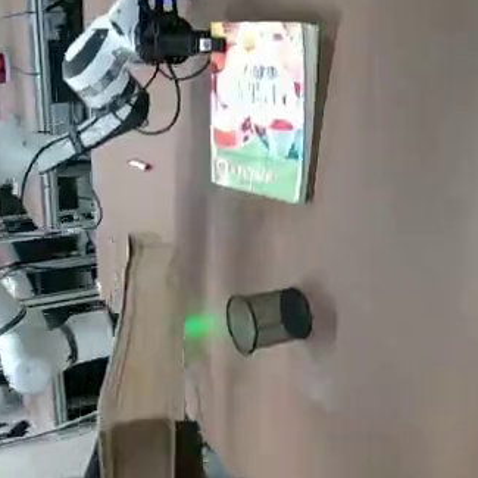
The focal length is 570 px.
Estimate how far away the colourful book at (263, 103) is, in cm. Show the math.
Actual span ≈ 25.2 cm
Opposite edges: (262, 194), (265, 22)
Span in pixels = √((265 - 262)² + (194 - 22)²) = 172 px
Depth = focal length × actual span / span in pixels = 570 × 25.2 / 172 = 83.5 cm
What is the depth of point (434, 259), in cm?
60.8
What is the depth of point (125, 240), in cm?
167.6
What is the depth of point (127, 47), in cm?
89.4
